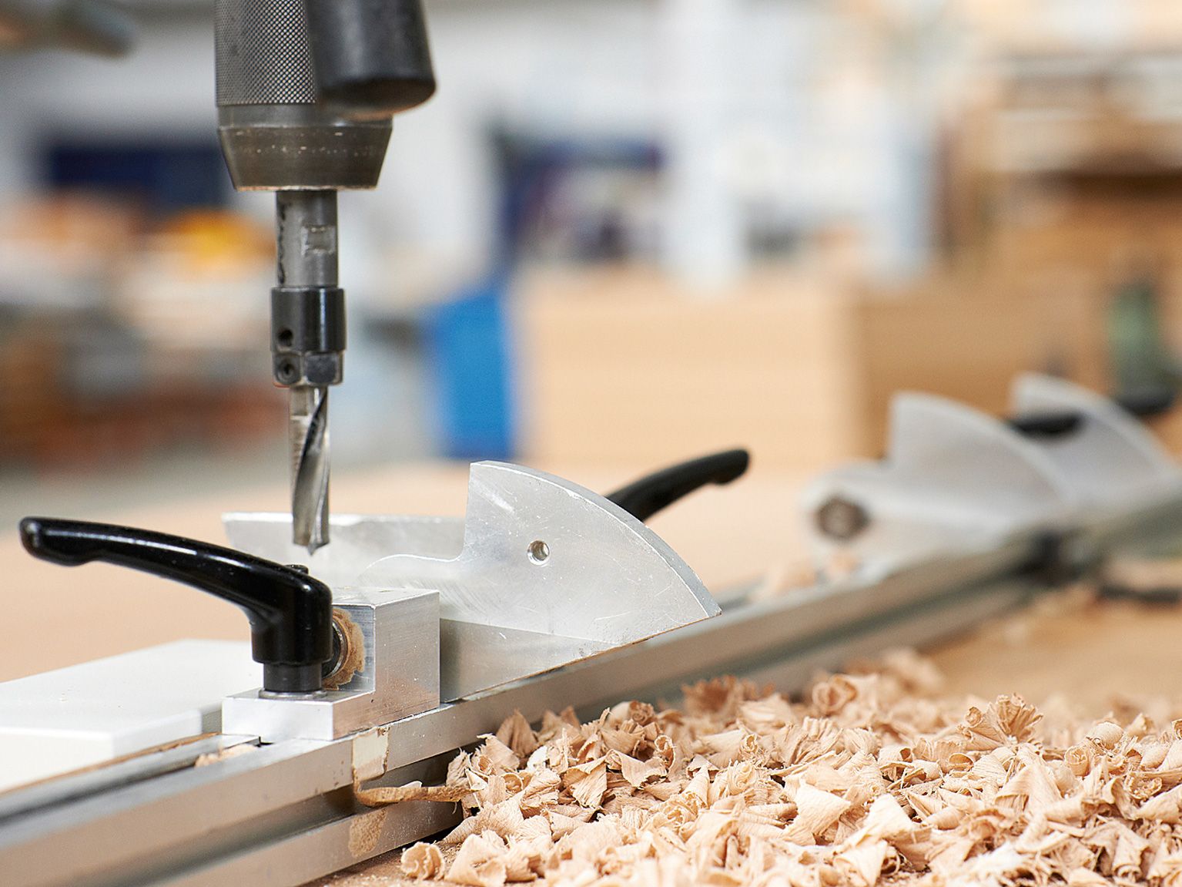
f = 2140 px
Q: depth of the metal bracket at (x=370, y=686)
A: 43.1 cm
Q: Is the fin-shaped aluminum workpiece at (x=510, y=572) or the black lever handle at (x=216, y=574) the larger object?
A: The fin-shaped aluminum workpiece
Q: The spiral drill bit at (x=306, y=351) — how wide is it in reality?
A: 1.4 cm
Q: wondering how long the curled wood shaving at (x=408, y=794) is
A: 2.3 cm
